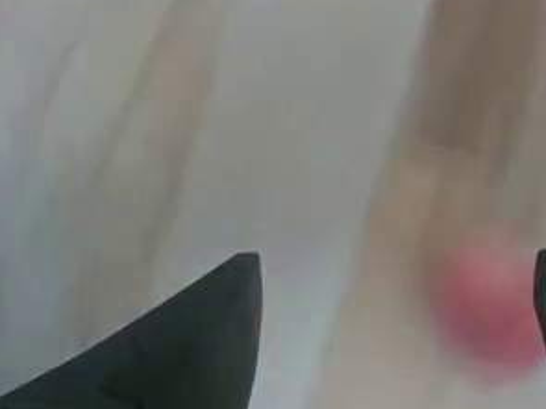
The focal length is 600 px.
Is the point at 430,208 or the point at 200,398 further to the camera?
the point at 430,208

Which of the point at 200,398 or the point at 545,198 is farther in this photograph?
the point at 545,198

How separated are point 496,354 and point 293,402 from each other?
5.3 cm

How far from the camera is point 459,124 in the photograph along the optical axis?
138mm

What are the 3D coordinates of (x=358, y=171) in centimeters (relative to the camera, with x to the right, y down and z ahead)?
(2.0, -0.8, 13.9)

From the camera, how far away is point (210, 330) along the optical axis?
3.09 inches

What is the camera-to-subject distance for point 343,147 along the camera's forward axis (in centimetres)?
13.8

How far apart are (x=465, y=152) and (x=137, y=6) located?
0.081m

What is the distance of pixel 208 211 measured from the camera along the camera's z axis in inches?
5.48

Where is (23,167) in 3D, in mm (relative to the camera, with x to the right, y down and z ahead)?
(-53, -8, 135)

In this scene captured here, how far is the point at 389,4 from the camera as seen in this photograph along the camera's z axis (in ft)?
0.431

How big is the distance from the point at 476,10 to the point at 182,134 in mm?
73

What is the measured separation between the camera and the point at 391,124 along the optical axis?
0.137 metres

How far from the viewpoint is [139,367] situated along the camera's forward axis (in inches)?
2.65

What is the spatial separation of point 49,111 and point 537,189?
0.115 metres

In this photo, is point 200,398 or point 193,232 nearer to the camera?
point 200,398

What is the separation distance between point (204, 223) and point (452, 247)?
6.0 cm

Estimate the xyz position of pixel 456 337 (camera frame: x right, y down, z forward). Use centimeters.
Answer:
(4.7, 3.4, 15.0)

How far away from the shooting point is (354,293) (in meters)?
0.146

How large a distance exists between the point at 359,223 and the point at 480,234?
0.031m

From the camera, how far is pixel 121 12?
0.129 m
